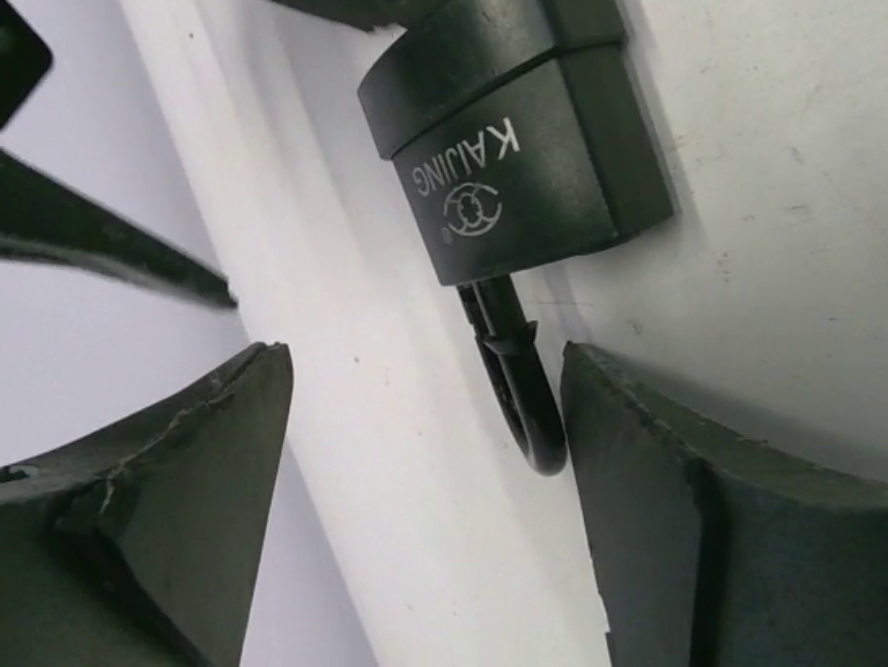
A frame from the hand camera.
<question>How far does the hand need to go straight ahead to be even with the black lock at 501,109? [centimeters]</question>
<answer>0.7</answer>
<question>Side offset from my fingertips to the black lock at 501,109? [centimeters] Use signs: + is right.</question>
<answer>1.2</answer>
